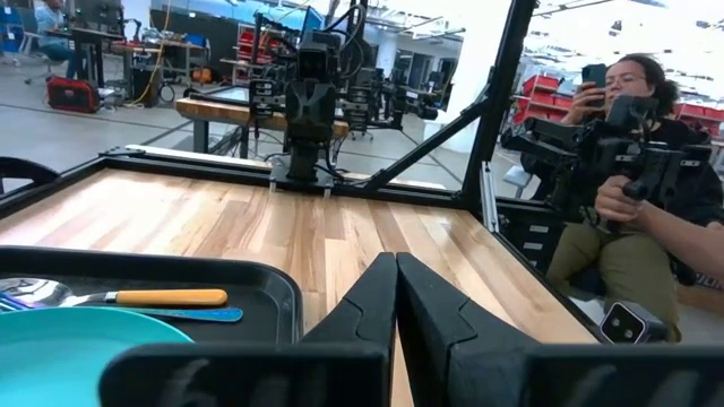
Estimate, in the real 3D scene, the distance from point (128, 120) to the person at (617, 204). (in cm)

Approx. 506.6 cm

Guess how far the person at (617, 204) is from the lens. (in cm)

Approx. 65.6 cm

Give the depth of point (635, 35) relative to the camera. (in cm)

Approx. 443.7 cm

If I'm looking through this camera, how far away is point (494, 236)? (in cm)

Approx. 68.2 cm

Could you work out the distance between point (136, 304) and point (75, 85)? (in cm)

Approx. 516.1 cm

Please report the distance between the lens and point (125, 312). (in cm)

Approx. 28.8 cm

